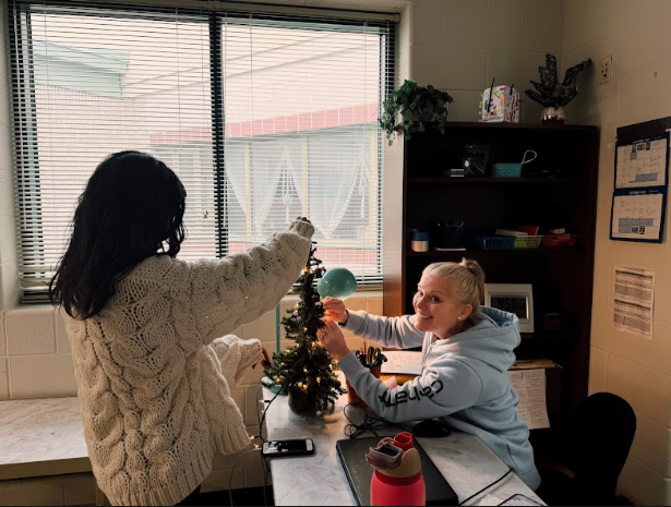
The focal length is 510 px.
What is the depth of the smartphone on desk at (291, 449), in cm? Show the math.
Edge pixels: (261, 449), (314, 446)
True size ≈ 15.2 cm
Apparent size = √((314 − 261)² + (449 − 446)²) = 53 px
Distance = focal length × true size / apparent size = 510 × 15.2 / 53 = 146.3 cm
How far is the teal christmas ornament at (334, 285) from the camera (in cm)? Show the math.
Edge pixels: (317, 283), (357, 283)
True size ≈ 13.9 cm
Apparent size = 357 − 317 = 40 px
Distance = focal length × true size / apparent size = 510 × 13.9 / 40 = 177.2 cm
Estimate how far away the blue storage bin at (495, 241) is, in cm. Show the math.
Edge pixels: (469, 242), (514, 243)
True size ≈ 21.2 cm
Apparent size = √((514 − 469)² + (243 − 242)²) = 45 px
Distance = focal length × true size / apparent size = 510 × 21.2 / 45 = 240.3 cm
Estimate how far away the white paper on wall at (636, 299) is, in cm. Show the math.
Edge pixels: (635, 268), (632, 334)
True size ≈ 28.6 cm
Apparent size = √((635 − 632)² + (334 − 268)²) = 66 px
Distance = focal length × true size / apparent size = 510 × 28.6 / 66 = 221.0 cm
